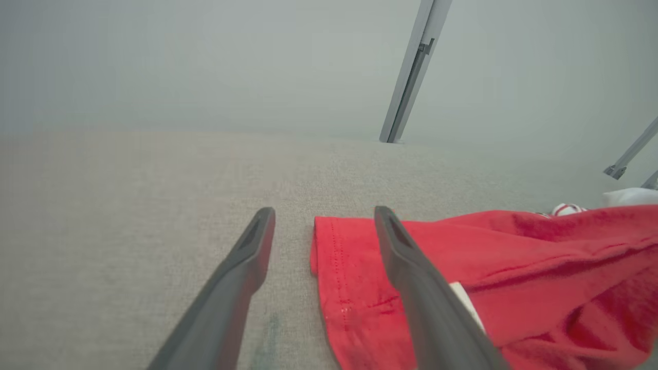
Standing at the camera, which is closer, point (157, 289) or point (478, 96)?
point (157, 289)

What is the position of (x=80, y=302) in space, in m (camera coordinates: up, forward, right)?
(-0.065, 0.145, -0.151)

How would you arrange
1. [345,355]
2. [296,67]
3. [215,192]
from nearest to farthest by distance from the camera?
[345,355], [215,192], [296,67]

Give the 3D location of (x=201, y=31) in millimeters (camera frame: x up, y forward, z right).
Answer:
(326, 484, -254)

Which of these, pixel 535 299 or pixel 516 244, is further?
pixel 516 244

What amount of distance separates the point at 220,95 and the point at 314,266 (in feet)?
1.74

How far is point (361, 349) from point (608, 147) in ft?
4.18

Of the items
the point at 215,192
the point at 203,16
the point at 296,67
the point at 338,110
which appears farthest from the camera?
the point at 338,110

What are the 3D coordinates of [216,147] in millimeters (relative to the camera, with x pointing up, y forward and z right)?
(60, 309, -140)

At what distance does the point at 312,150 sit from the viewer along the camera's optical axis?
0.34 meters

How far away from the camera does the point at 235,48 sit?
0.52 m

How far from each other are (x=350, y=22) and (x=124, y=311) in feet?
1.99

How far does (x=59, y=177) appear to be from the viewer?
0.746 ft

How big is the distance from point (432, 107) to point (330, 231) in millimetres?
638

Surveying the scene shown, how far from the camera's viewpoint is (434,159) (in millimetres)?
382

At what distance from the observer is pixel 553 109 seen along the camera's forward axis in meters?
0.74

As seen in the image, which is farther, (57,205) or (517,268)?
(57,205)

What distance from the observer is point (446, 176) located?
13.18 inches

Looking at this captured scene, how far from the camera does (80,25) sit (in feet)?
1.43

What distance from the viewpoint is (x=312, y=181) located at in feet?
0.90

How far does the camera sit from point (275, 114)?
2.038ft

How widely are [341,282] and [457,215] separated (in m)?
0.17

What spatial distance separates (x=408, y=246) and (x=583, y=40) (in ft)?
3.10
